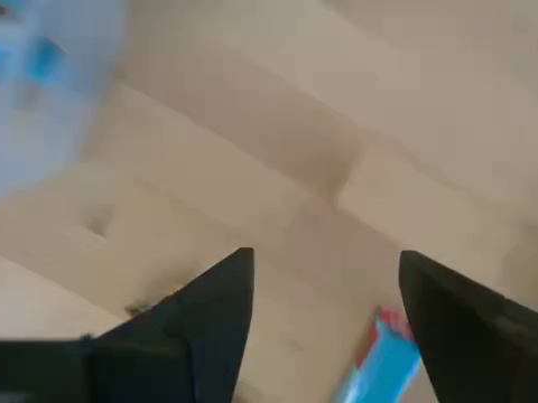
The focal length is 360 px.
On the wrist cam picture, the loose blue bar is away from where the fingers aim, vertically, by 4.8 inches down.
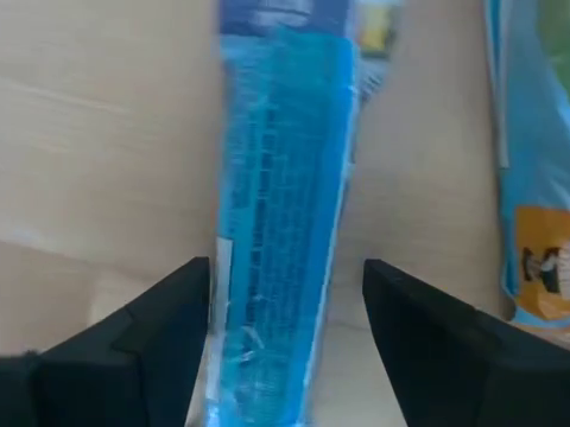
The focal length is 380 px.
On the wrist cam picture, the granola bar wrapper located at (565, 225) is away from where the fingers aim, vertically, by 0.8 inches up.
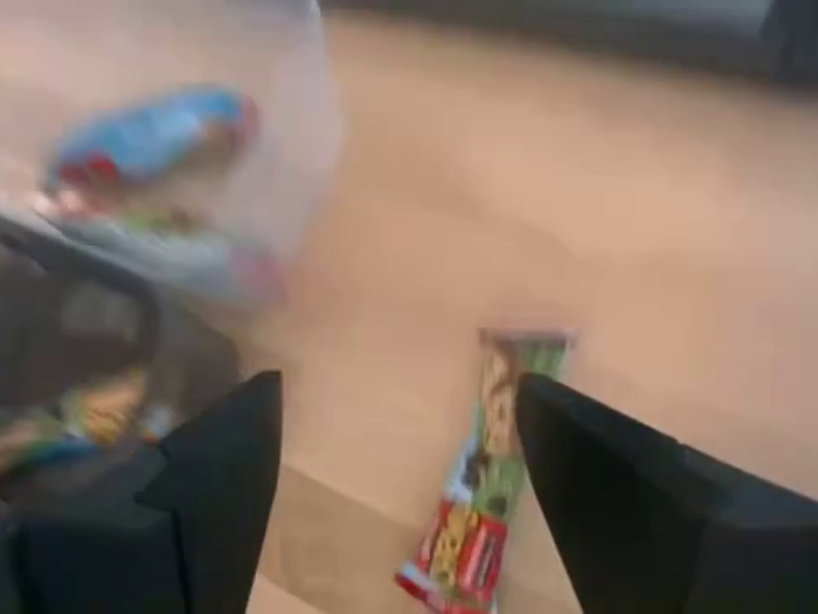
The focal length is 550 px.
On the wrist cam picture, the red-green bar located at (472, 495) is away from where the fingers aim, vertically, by 4.0 inches down.
